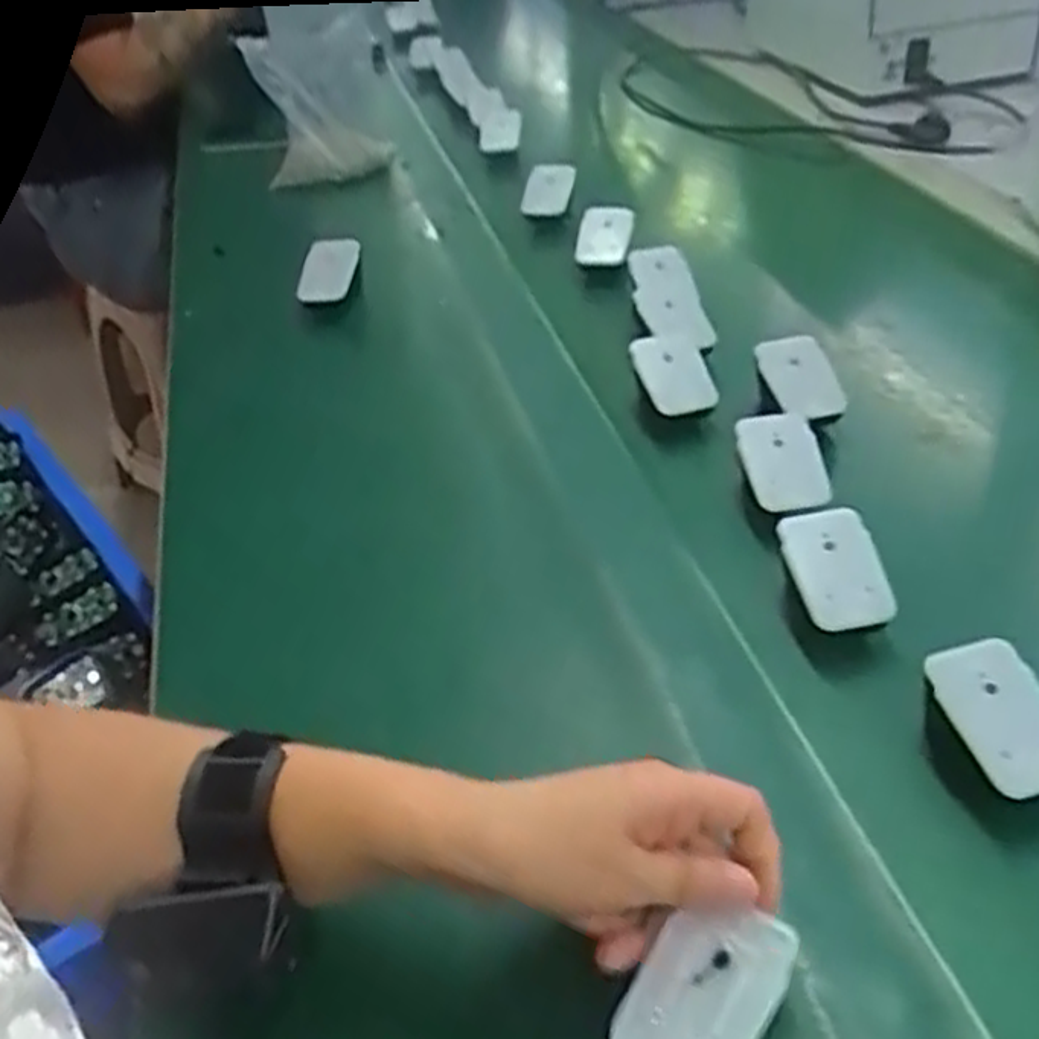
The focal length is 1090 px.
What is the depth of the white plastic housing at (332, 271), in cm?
85.6
